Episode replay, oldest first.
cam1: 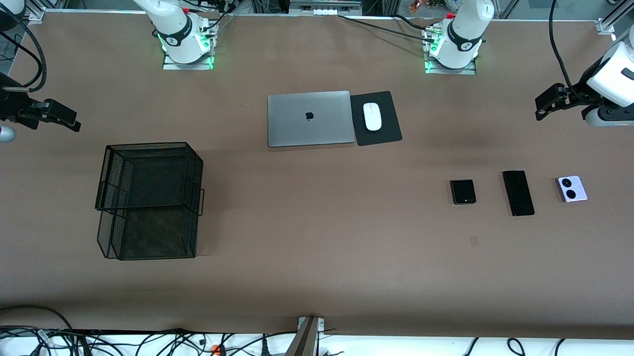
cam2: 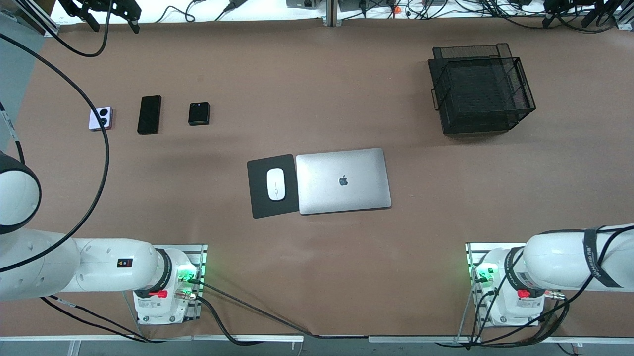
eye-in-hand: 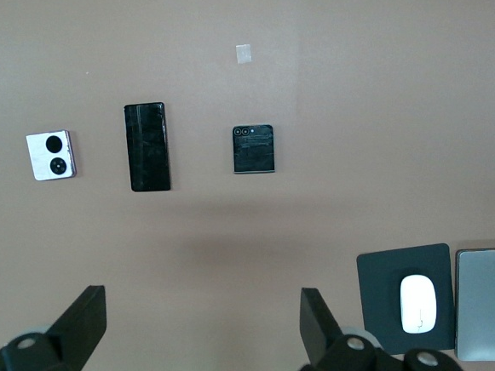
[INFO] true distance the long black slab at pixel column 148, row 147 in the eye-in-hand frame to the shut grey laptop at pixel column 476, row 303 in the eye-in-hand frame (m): 0.65
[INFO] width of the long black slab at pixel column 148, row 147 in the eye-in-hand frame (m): 0.07
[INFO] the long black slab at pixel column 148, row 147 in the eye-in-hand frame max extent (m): 0.15
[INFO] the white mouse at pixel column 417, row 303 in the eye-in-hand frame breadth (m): 0.06
